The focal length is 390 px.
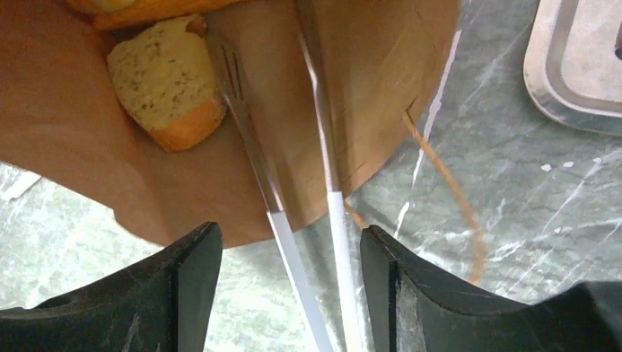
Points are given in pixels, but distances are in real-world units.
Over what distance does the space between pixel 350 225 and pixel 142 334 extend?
0.20 meters

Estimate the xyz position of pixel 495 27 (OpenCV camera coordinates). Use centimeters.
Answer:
(11.2, -9.0, 23.8)

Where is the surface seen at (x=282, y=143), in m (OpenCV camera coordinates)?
(-0.021, -0.024, 0.287)

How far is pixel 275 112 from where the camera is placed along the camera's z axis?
0.29 metres

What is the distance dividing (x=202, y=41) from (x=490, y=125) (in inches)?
8.46

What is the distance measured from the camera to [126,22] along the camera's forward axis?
0.31 m

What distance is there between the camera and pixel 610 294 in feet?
0.11

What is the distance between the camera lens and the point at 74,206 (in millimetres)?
403

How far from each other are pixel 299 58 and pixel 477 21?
4.73 inches

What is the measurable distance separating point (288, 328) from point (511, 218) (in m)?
0.17

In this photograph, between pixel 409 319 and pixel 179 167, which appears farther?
pixel 179 167

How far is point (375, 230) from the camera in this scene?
0.441ft

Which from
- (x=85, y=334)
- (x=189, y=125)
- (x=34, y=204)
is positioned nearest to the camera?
(x=85, y=334)

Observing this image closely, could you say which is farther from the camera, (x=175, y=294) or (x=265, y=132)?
(x=265, y=132)

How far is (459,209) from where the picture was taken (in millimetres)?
239

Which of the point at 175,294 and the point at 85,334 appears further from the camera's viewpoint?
the point at 175,294

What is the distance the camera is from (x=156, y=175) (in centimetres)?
28.3

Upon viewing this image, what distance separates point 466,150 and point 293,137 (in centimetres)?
11.8

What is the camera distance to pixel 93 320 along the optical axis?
2.47 inches

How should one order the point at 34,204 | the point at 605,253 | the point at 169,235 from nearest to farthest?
the point at 605,253
the point at 169,235
the point at 34,204

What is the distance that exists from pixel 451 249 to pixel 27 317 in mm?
223

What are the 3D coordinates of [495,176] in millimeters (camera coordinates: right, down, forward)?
(109, 0, 231)

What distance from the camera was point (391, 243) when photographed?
117 mm
